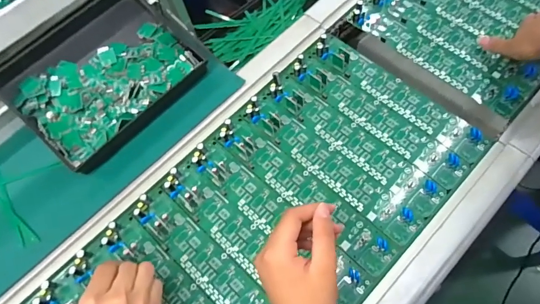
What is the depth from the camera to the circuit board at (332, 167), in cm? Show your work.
Edges: (246, 116), (420, 187)
Physical size across the line of sight ≈ 24.0 cm
Apparent size = √((420 − 246)² + (187 − 116)²) = 188 px
Focal length ≈ 360 px
Distance = focal length × physical size / apparent size = 360 × 24.0 / 188 = 46.0 cm
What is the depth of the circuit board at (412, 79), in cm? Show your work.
Edges: (341, 23), (500, 134)
Physical size across the line of sight ≈ 26.6 cm
Apparent size = √((500 − 341)² + (134 − 23)²) = 194 px
Distance = focal length × physical size / apparent size = 360 × 26.6 / 194 = 49.4 cm
